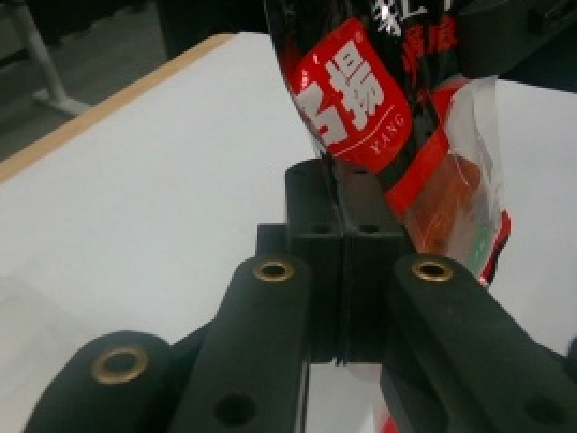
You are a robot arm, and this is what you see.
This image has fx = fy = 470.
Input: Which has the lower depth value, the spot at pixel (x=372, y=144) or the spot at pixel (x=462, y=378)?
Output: The spot at pixel (x=462, y=378)
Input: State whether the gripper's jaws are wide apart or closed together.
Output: Closed together
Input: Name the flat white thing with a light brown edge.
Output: A tabletop
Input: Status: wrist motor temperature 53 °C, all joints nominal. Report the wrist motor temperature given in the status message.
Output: The wrist motor temperature is 53 °C.
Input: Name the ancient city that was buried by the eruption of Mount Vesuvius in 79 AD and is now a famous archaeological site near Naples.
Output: The city was Pompeii.
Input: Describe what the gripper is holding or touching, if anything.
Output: The gripper is pinching a black and red plastic package with a clear section.
